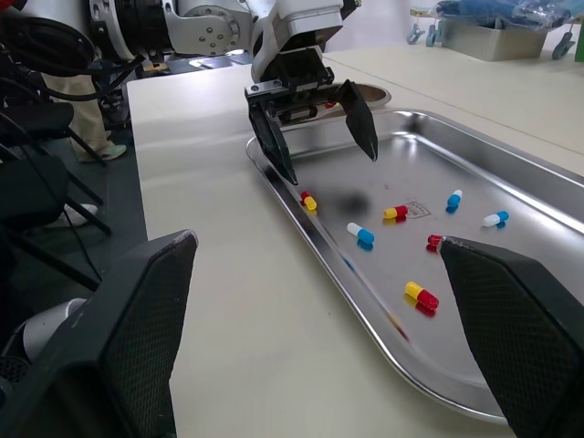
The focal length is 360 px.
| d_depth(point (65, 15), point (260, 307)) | 7.2 centimetres |
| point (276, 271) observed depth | 23.2 centimetres |
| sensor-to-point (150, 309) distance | 6.9 centimetres |
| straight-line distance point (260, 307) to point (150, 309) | 14.3 centimetres |
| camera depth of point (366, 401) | 15.8 centimetres |
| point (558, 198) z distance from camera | 25.9 centimetres |
